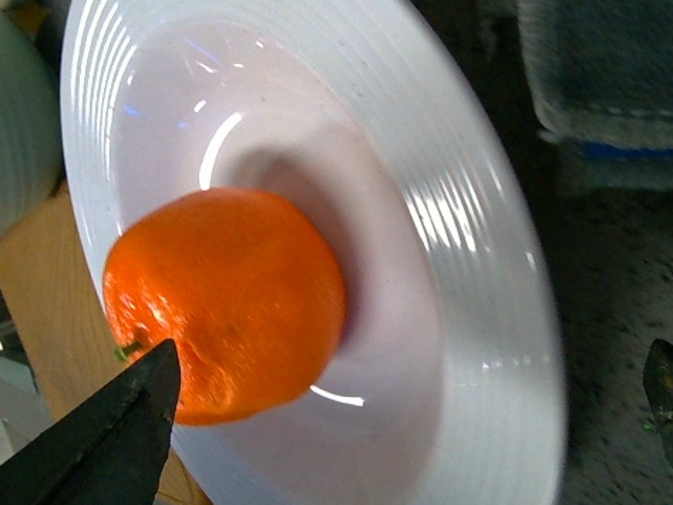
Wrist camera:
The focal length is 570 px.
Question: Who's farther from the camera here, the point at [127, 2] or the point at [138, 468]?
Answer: the point at [127, 2]

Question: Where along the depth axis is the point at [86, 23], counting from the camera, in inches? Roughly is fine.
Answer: 7 in

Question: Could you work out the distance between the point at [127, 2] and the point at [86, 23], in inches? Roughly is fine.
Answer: 1 in

